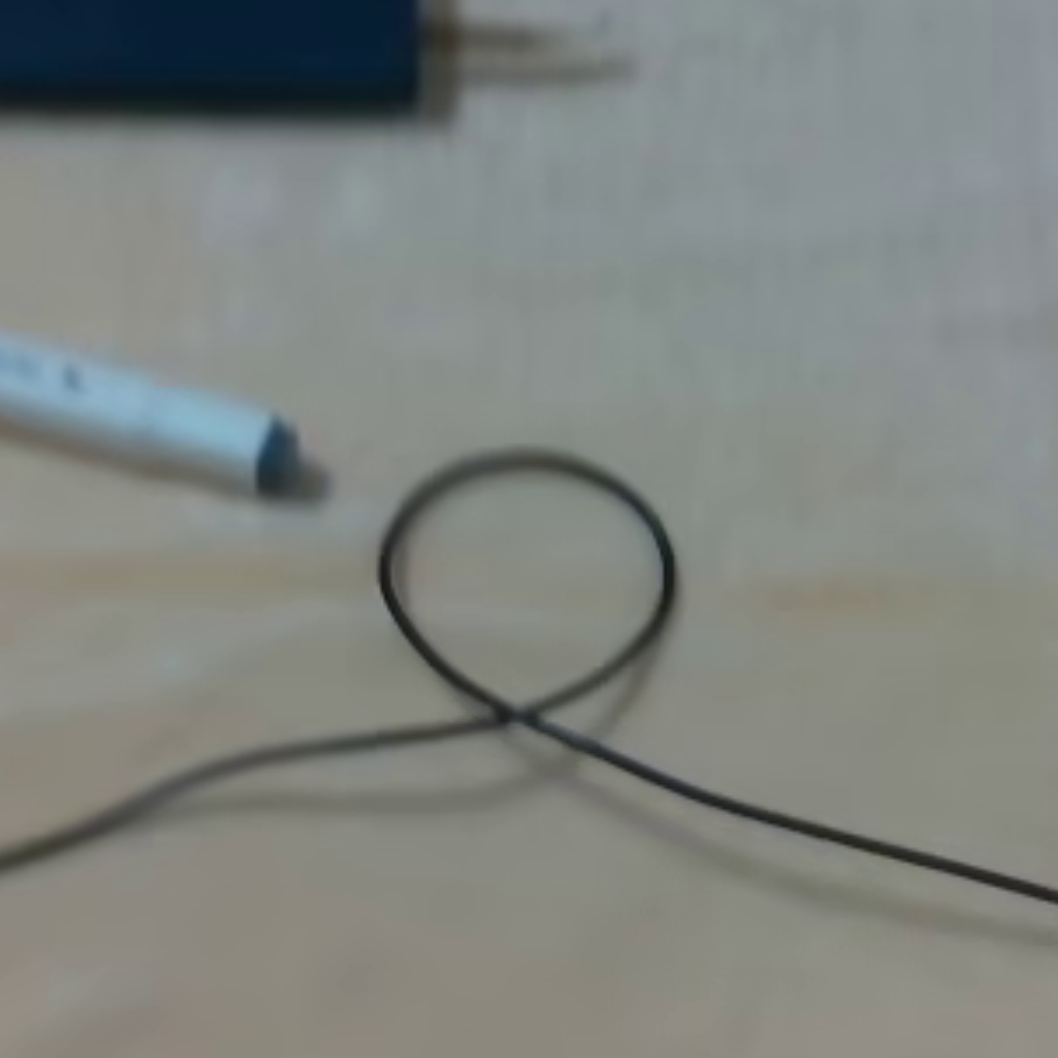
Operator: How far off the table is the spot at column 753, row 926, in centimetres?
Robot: Approximately 0.0 cm.
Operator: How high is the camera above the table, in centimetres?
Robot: Approximately 35.7 cm.
